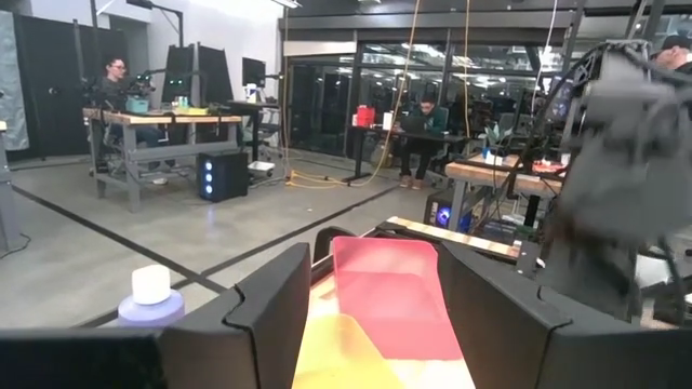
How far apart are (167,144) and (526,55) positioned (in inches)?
169.60

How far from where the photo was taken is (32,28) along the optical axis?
144.19 inches

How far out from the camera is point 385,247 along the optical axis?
66.8cm

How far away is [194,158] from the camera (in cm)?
402.1

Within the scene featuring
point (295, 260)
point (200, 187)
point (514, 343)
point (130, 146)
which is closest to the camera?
point (514, 343)

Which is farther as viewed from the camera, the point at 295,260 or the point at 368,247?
the point at 368,247

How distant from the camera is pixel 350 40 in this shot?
16.922 feet

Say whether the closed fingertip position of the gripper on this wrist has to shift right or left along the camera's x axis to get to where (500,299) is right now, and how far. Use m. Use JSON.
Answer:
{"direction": "right", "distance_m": 0.021}

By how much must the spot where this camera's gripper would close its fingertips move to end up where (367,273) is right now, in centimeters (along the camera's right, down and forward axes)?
(2.6, 12.5, 55.4)

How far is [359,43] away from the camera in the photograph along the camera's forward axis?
202.03 inches

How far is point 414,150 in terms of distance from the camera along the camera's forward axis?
4.547 m

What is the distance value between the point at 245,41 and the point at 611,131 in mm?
5714

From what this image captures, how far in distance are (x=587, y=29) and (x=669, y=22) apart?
65.1cm

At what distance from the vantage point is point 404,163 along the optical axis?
15.188 feet

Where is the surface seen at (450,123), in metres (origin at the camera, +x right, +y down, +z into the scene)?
(1.247, -0.905, 4.266)

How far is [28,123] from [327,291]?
4781mm

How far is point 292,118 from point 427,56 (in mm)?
2324

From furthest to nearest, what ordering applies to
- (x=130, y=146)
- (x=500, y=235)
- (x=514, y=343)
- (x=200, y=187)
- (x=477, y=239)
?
(x=200, y=187), (x=130, y=146), (x=500, y=235), (x=477, y=239), (x=514, y=343)

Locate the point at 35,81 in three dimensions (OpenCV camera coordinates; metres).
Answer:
(-3.376, -1.256, 3.741)

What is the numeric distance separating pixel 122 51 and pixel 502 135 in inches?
171.88

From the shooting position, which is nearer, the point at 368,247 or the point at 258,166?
the point at 368,247

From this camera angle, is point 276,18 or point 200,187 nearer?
point 200,187

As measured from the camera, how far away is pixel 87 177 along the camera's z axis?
4.065m

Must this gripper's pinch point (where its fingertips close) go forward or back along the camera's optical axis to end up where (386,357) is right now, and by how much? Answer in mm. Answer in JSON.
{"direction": "forward", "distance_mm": 341}

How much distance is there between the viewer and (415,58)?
4.851 metres

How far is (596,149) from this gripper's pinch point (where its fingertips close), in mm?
222

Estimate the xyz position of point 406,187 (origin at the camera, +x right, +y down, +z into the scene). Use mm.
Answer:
(789, -142, 4778)
